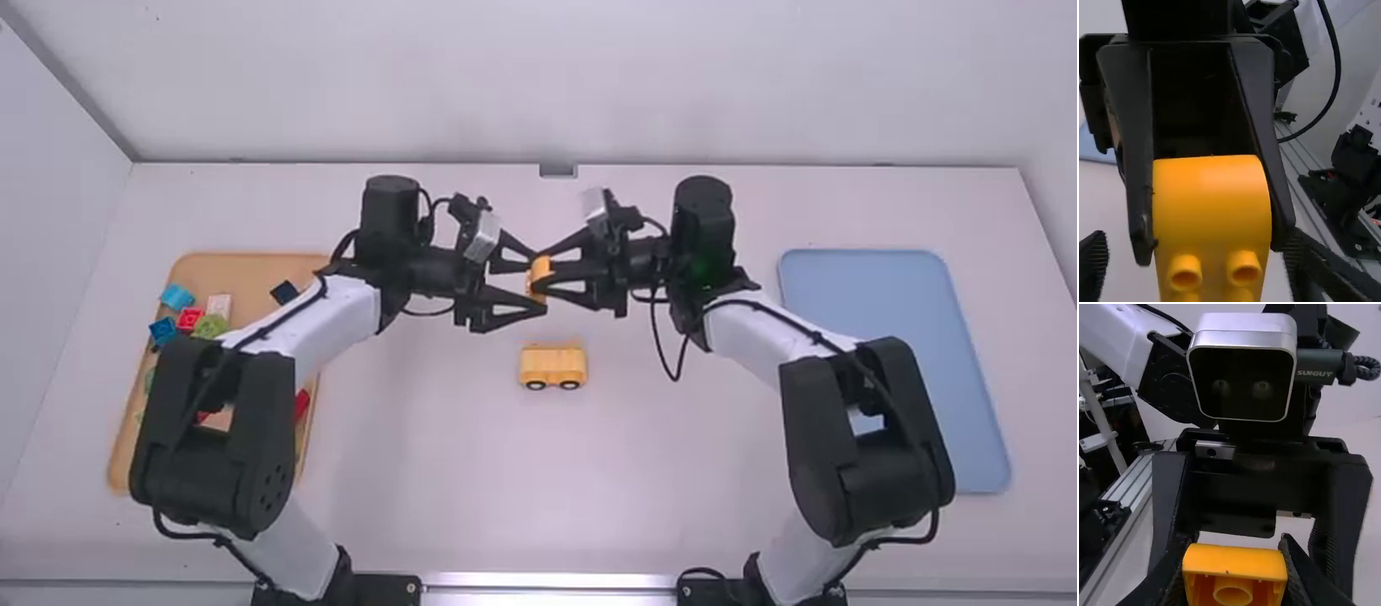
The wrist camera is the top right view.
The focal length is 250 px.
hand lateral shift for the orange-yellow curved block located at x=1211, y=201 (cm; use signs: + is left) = -0.4
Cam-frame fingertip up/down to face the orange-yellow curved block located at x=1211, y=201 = up
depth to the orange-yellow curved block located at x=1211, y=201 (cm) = 6.4
